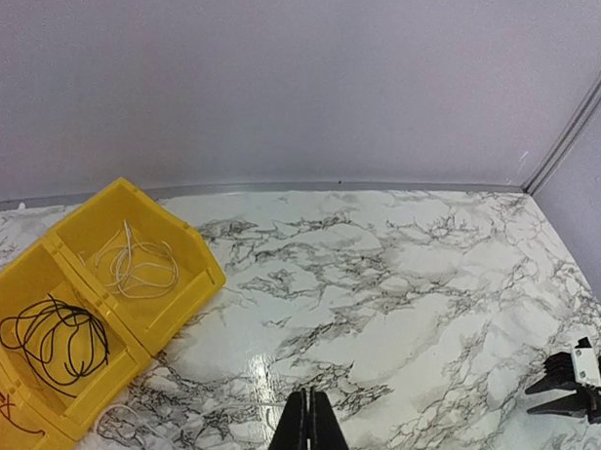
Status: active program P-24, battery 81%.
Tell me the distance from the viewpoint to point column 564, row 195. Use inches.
The camera is 24in from point column 564, row 195.
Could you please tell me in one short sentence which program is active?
The active program is P-24.
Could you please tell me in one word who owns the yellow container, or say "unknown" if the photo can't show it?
Unknown
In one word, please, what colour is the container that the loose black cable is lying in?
Yellow
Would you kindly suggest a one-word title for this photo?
Workspace
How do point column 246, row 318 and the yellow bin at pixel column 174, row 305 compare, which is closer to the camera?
That would be the yellow bin at pixel column 174, row 305.
